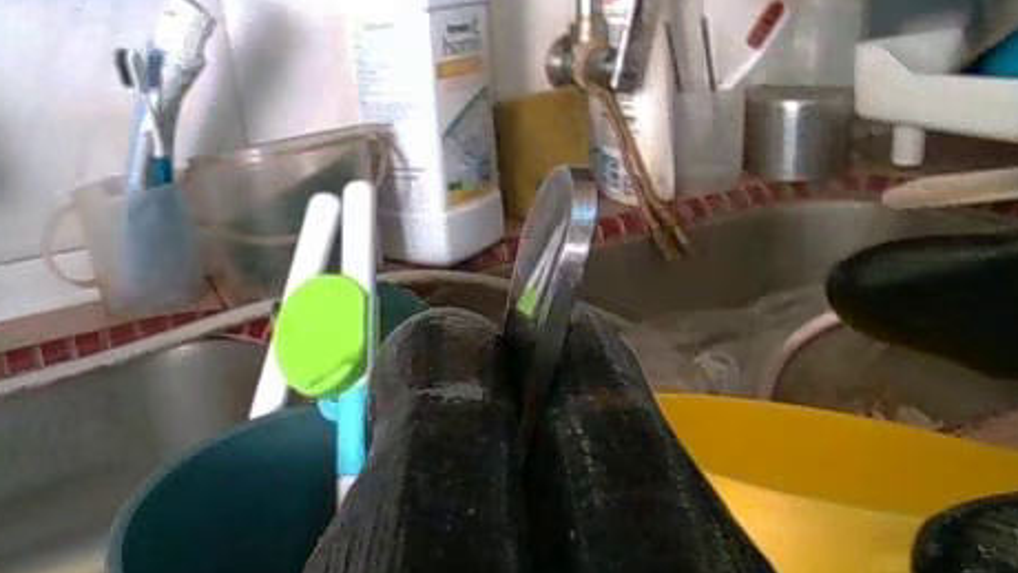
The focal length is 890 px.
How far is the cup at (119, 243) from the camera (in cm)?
56.9
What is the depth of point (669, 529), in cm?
6.3
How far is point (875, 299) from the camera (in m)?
0.178
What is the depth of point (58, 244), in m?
0.594
